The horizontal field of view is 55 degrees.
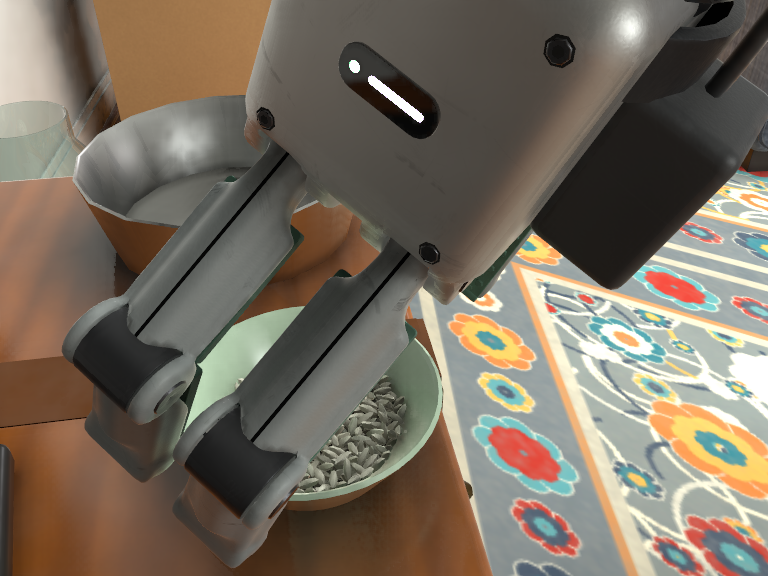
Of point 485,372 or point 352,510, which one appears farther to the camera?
point 485,372

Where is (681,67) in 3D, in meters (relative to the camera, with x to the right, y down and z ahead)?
(0.045, -0.034, 0.112)

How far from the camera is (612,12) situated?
0.298 ft

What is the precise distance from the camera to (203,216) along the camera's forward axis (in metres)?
0.14

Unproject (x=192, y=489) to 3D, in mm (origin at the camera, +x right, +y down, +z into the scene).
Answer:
(-41, 44, 159)

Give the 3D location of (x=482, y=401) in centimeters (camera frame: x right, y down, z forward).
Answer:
(14.2, 16.3, 105.5)

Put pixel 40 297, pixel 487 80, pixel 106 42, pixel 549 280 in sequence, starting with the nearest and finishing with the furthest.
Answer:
pixel 487 80 < pixel 40 297 < pixel 549 280 < pixel 106 42

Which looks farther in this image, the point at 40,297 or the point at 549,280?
the point at 549,280

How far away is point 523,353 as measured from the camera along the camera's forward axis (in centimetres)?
113.7

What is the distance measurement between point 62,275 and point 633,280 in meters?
1.11

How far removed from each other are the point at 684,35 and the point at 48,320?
28.4 cm

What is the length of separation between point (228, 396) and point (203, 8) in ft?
4.78

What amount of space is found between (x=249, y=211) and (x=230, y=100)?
29.0cm

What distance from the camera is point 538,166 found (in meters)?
0.11

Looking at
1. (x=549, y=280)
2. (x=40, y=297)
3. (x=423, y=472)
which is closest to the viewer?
(x=423, y=472)

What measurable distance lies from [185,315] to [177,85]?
150.6 cm

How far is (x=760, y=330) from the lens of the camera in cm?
117.9

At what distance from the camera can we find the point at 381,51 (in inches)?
4.31

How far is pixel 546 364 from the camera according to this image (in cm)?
111.7

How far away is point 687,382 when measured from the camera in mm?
1084

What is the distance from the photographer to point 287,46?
0.12m

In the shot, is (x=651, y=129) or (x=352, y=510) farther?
(x=352, y=510)

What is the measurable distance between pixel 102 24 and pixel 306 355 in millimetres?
1513
